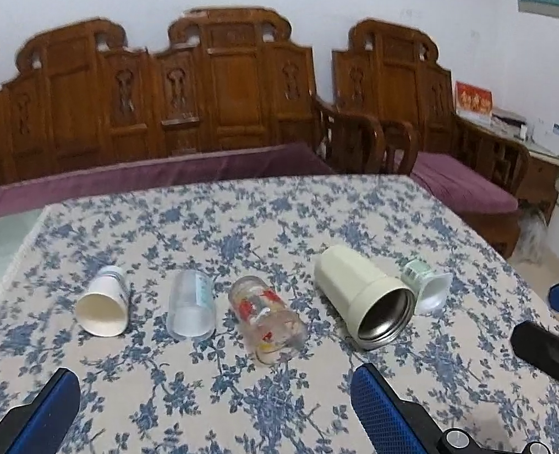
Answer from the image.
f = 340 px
- Estimate the distance from the camera to the point at (439, 343).
1: 29 inches
2: 16 inches
- 2
- Who's farther from the camera here, the point at (306, 100) or the point at (170, 35)?
1: the point at (170, 35)
2: the point at (306, 100)
- 2
- If I'm looking through this camera, how far away is the point at (182, 271)?
1: 20 inches
2: 41 inches
- 1
- Tell me the distance from the camera to the point at (164, 236).
1: 37 inches
2: 24 inches
3: 15 inches
- 2
- Any idea how far the point at (164, 236) is from the point at (159, 170)?
1: 48 inches
2: 27 inches
- 2
- Is the point at (10, 113) more distant from the camera than 20 inches?
1: Yes
2: No
- 1
- How far from the camera would you say the point at (159, 170) is?
1: 47 inches
2: 151 inches
3: 271 inches
4: 85 inches
- 1
- How far is the point at (306, 100) from the point at (182, 271)?
1: 314 inches
2: 87 inches
3: 46 inches
4: 165 inches
- 3
